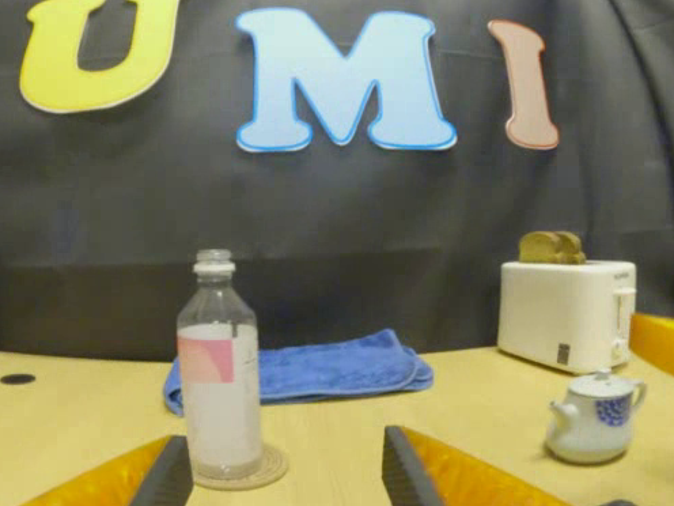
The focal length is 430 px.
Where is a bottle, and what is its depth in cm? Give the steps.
Pixel: (216, 321)
Opposite edges: (179, 366), (257, 362)
Span in pixels = sqrt((257 - 179)^2 + (366 - 362)^2) = 78 px
Real span ≈ 6.1 cm
Depth = focal length * real span / span in pixels = 430 * 6.1 / 78 = 33.6 cm
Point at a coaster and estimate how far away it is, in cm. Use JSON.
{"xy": [271, 471], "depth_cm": 32.9}
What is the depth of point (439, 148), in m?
0.70
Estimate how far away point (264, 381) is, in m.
0.55
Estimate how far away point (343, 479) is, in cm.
31.5
